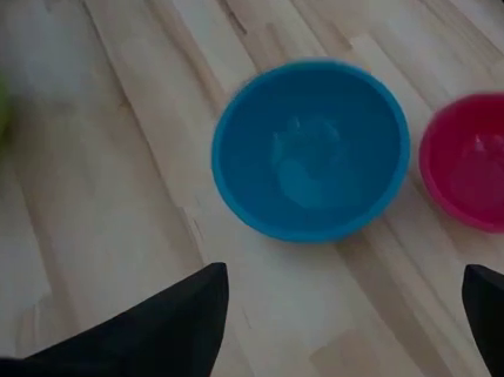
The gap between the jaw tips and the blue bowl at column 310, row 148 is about twenty-six centimetres.
